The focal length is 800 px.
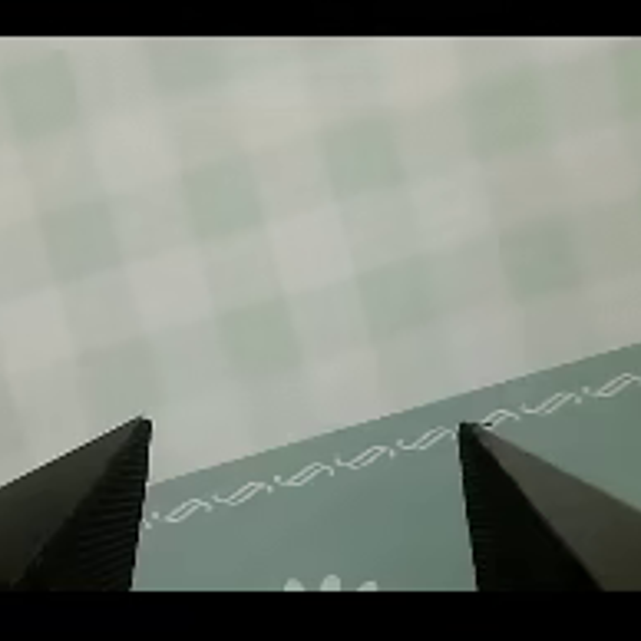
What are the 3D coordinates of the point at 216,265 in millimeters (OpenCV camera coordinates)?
(-56, -29, 425)

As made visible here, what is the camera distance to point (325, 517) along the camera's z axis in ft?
1.416

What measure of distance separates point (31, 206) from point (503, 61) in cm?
26.1

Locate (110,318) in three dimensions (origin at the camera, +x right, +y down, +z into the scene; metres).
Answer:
(-0.113, -0.001, 0.427)

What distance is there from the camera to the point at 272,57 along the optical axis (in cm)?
41.7

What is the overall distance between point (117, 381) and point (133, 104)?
148 millimetres

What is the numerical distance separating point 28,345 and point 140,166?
0.114 m

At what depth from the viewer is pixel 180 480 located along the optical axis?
0.431 m

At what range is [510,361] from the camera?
0.429 meters

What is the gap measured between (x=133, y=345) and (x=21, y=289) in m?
0.067

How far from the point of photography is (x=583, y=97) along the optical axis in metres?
0.418

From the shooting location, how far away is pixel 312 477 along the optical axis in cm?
43.1

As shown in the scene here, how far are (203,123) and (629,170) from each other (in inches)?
8.93

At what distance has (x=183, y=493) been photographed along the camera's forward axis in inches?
16.96

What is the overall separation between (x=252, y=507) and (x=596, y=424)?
192 mm

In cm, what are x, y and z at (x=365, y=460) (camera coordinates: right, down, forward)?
(2.4, 7.6, 43.1)

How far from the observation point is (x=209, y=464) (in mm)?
430

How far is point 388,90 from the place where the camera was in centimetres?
41.8
